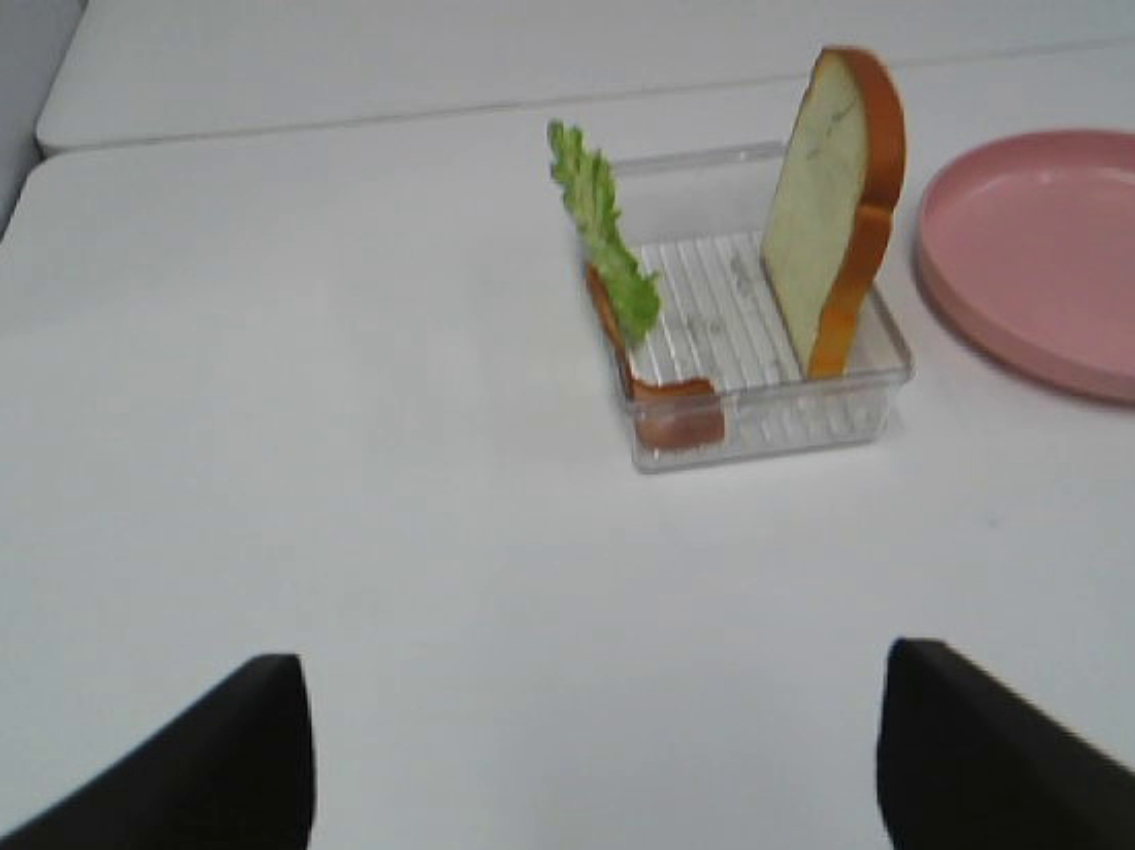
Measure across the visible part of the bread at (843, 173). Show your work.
Actual span ≈ 14.4 cm
Edges: (796, 352), (874, 56)
Span in pixels = sqrt((874 - 796)^2 + (352 - 56)^2) = 306 px
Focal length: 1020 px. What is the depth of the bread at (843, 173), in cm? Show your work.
Distance from the camera = focal length * actual span / span in pixels = 1020 * 14.4 / 306 = 48.0 cm
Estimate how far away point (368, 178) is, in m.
0.65
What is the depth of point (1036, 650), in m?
0.42
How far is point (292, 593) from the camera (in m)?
0.44
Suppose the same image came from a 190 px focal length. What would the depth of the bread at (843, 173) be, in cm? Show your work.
Distance from the camera = focal length * actual span / span in pixels = 190 * 14.4 / 306 = 8.9 cm
